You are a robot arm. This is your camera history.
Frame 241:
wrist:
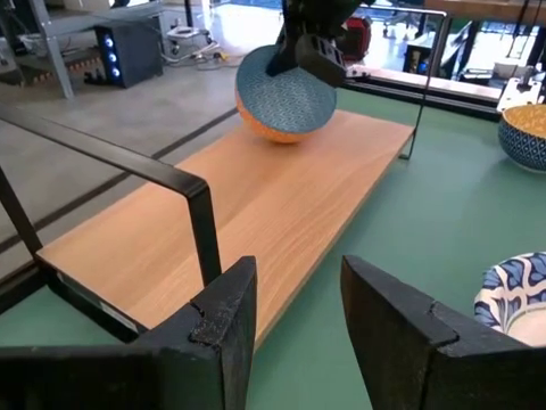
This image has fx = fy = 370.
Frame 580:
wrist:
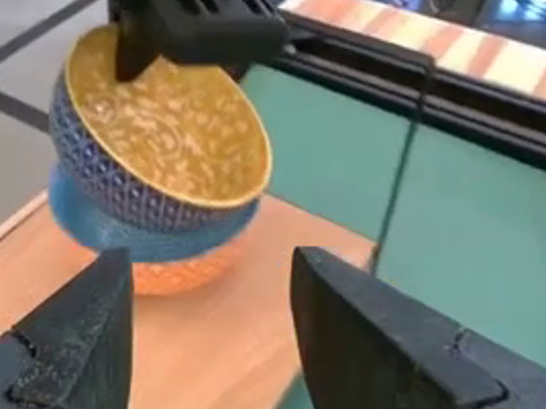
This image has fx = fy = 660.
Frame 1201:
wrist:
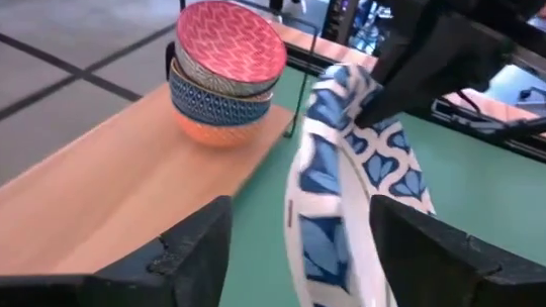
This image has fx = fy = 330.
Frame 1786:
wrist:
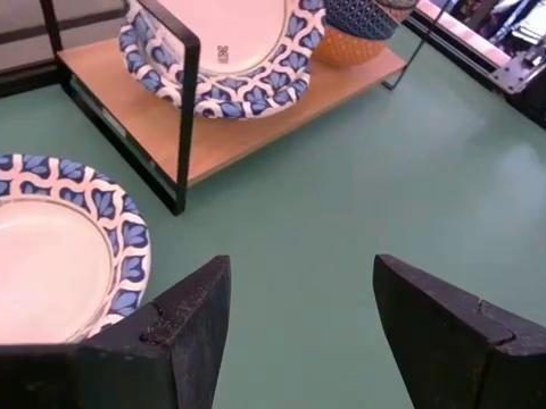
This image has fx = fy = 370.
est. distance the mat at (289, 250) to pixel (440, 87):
442 millimeters
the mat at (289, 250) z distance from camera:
359 millimeters
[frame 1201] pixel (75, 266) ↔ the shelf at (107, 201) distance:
72 millimeters
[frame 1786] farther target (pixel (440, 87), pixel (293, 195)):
pixel (440, 87)
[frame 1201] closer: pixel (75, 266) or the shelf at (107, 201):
pixel (75, 266)
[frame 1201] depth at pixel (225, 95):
343 millimeters
